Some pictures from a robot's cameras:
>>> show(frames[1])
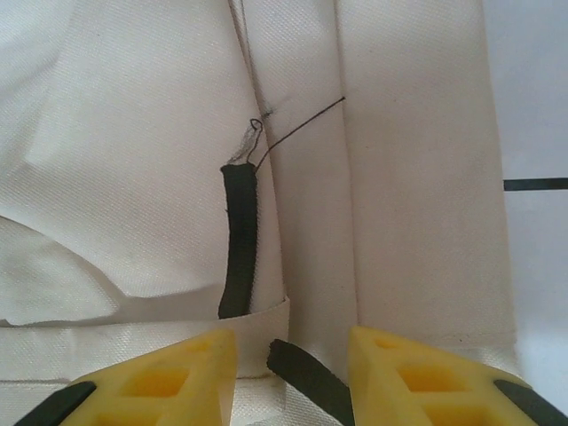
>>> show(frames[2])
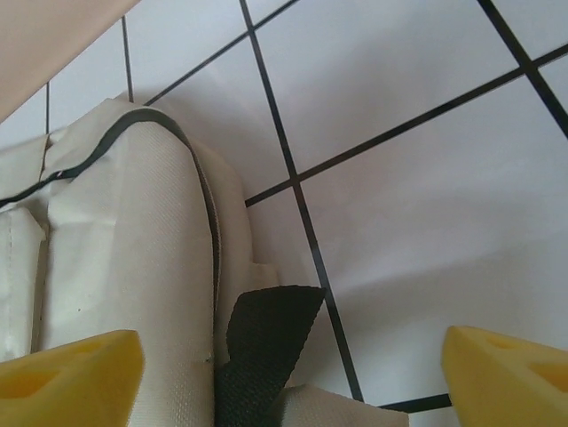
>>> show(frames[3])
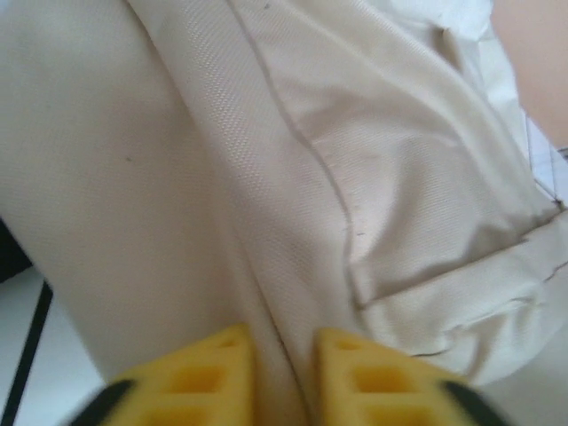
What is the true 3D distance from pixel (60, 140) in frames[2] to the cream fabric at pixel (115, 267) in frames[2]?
16 cm
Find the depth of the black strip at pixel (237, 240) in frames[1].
11 cm
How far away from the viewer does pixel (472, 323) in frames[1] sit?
12 cm
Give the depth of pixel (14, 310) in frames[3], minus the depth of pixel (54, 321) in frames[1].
-2 cm
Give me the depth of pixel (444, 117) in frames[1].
12 cm
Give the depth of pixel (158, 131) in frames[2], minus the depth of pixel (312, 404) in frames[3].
9 cm
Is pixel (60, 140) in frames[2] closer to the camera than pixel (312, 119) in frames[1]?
no
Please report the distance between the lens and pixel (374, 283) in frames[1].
12 cm
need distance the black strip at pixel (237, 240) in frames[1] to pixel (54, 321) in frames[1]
8 cm
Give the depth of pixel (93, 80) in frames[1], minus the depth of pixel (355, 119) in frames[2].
-3 cm
